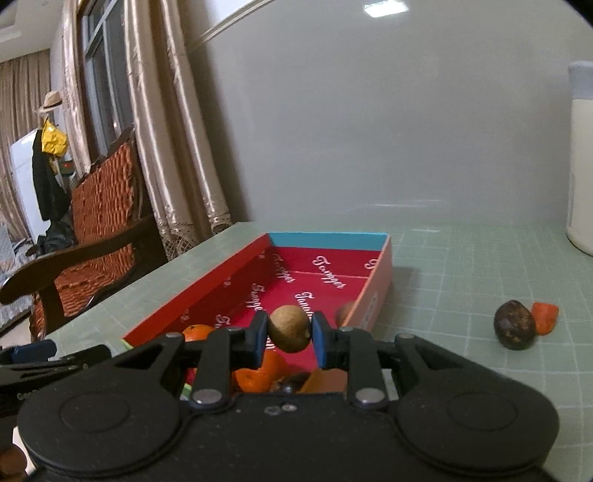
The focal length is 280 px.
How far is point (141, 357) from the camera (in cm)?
7.3
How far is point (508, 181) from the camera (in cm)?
34.2
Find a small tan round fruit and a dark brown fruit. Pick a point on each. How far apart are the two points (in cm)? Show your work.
Small tan round fruit: pixel (289, 330), depth ~ 11.9 cm
Dark brown fruit: pixel (513, 320), depth ~ 16.0 cm
Offset in the image plane ~ 17.9 cm
Depth offset = 16.0 - 11.9 = 4.1 cm
Straight-line distance = sqrt(offset in the image plane**2 + depth offset**2) = sqrt(17.9**2 + 4.1**2) = 18.4 cm
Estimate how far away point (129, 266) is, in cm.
84.3
